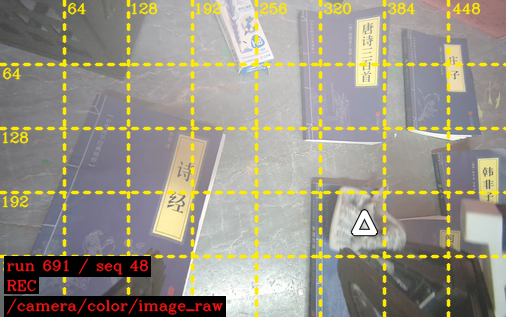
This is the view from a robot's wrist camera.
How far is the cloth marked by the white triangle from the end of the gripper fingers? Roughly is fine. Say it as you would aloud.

one hundred ninety-four millimetres

